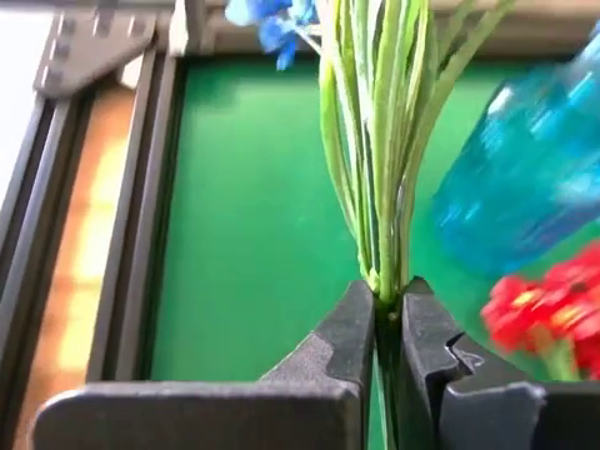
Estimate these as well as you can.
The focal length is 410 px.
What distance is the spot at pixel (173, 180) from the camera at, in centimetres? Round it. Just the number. 23
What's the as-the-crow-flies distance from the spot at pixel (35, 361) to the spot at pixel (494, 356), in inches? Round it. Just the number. 8
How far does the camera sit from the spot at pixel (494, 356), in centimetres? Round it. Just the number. 6
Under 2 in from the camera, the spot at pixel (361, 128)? No
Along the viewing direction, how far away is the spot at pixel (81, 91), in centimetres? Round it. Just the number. 24
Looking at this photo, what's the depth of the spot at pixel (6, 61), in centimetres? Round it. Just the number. 26
